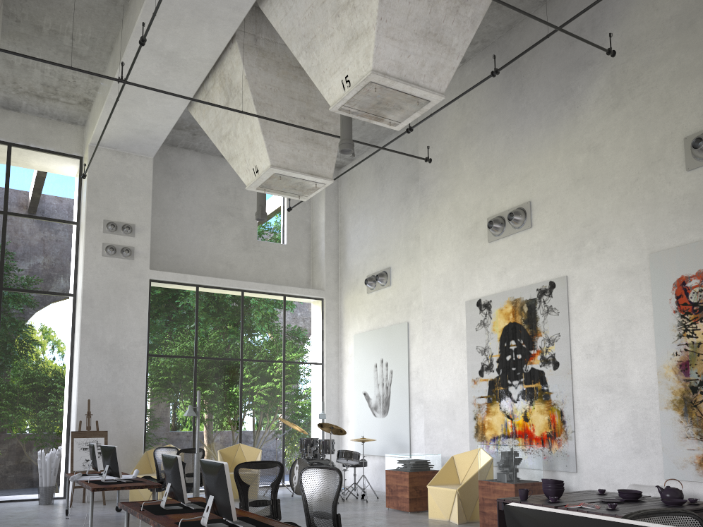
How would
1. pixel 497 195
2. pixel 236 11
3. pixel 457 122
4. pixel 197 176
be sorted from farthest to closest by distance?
pixel 197 176
pixel 457 122
pixel 497 195
pixel 236 11

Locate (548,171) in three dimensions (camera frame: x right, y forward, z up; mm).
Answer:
(3210, 10407, 1487)

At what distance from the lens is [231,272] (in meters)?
16.2

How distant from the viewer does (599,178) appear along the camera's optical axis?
9494mm

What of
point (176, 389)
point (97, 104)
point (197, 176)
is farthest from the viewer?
point (176, 389)

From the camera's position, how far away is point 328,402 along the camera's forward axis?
15893mm

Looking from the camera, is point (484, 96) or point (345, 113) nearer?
point (345, 113)

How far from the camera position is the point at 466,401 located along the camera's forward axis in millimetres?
11240

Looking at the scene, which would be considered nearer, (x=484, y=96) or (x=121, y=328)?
(x=484, y=96)

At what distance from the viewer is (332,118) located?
1143cm

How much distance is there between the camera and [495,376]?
1067 centimetres

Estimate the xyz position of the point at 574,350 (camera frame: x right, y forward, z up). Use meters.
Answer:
(3.40, 9.37, -1.33)

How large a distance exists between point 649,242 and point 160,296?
2807 centimetres

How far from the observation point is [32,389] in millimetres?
24492

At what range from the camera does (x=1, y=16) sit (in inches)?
369

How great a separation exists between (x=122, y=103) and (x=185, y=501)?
9087 millimetres

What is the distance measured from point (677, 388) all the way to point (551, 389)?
6.78ft

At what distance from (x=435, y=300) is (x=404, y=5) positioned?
600cm

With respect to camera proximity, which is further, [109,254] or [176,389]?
[176,389]

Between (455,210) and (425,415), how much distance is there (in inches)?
161

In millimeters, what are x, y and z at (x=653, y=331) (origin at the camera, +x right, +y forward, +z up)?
(4077, 8295, -921)

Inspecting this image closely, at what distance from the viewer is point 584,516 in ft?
6.39

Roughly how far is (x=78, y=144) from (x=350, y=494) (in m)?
10.2
